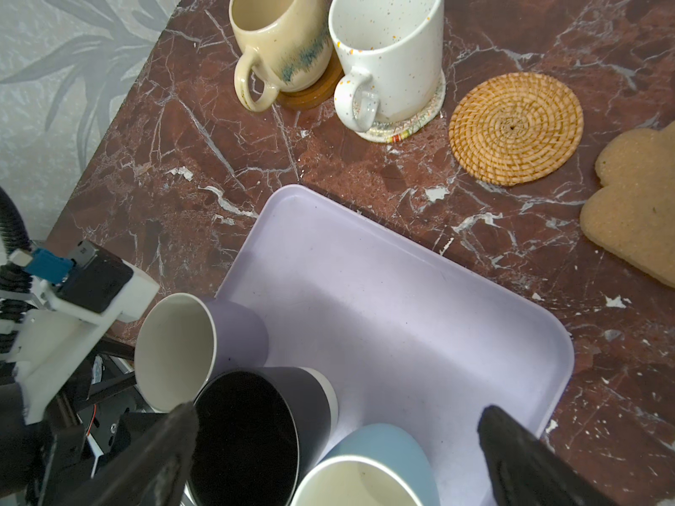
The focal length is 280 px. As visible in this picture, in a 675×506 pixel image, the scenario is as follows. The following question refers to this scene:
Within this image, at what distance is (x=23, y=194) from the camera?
483 millimetres

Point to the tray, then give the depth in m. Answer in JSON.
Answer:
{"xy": [399, 315], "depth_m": 0.265}

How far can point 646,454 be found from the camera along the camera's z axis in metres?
0.20

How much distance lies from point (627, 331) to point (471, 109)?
21.5 cm

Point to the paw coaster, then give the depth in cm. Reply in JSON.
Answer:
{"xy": [666, 202], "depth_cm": 21.8}

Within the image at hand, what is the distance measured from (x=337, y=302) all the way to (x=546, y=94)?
0.26 m

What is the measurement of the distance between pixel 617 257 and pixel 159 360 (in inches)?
15.36

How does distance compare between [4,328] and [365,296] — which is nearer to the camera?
[4,328]

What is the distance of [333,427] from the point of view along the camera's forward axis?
0.25 metres

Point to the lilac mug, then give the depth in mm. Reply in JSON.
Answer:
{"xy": [241, 328], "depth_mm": 260}

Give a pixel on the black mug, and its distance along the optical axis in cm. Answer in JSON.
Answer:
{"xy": [245, 438], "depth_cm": 23.5}

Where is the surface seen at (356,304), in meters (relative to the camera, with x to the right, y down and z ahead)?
(0.018, 0.047, 0.280)

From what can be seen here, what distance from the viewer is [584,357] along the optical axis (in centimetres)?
21.8

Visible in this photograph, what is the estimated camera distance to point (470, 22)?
30.9cm

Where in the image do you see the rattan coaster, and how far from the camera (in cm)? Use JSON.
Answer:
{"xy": [517, 128], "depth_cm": 26.5}

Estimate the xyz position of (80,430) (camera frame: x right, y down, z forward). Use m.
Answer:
(-0.144, 0.093, 0.157)

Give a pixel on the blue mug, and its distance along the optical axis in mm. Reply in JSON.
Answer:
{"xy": [377, 442], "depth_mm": 178}

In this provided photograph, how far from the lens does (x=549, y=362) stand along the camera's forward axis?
219mm

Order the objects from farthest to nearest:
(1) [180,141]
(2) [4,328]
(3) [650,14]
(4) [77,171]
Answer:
(4) [77,171] → (1) [180,141] → (3) [650,14] → (2) [4,328]

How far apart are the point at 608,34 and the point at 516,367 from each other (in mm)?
289

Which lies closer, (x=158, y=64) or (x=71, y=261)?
(x=71, y=261)

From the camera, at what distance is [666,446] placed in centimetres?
19.4

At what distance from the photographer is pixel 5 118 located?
0.43 meters
